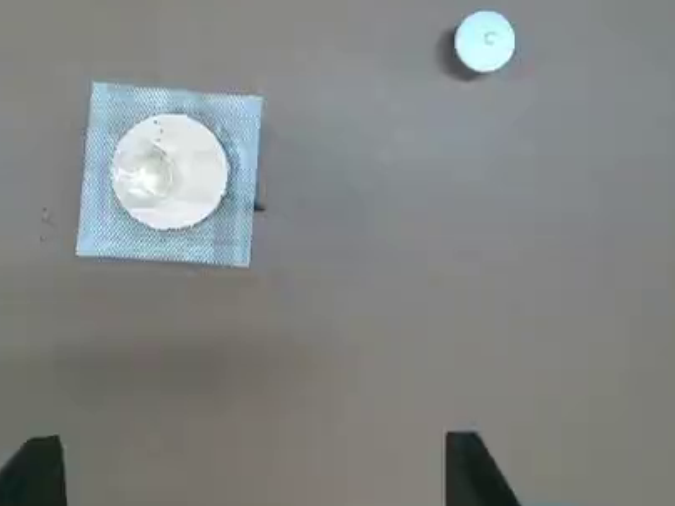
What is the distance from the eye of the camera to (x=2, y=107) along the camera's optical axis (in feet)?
1.875

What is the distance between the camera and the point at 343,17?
585 millimetres

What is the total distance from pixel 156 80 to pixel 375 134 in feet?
0.683

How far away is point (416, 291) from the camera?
0.613m

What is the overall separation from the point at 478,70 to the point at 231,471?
1.418ft

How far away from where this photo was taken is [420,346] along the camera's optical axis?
2.027 ft

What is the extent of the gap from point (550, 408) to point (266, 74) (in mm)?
411

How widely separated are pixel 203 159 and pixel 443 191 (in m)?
0.246

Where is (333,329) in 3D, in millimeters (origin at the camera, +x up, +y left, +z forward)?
(-71, 5, 611)

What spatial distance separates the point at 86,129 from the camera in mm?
578

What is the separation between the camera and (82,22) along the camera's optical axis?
0.569 meters

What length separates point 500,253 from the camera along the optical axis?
0.614 metres

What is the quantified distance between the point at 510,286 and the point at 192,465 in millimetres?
342

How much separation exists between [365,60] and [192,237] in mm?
244

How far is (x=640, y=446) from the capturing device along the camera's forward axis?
64.0 centimetres

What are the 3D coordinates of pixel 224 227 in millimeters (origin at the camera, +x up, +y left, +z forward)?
(19, 83, 468)

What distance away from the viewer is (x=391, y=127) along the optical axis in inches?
23.52

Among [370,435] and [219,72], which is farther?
[370,435]

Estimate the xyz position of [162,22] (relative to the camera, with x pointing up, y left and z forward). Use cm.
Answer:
(21.3, 16.1, 57.4)

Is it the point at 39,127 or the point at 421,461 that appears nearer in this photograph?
the point at 39,127
